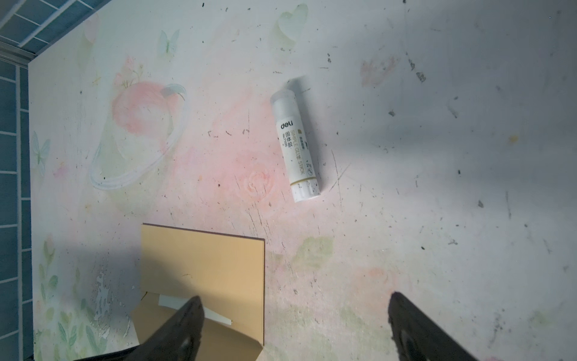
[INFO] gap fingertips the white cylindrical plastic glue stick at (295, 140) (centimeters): 12.6
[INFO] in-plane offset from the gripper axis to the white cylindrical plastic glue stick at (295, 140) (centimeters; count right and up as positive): [0.4, 4.2]
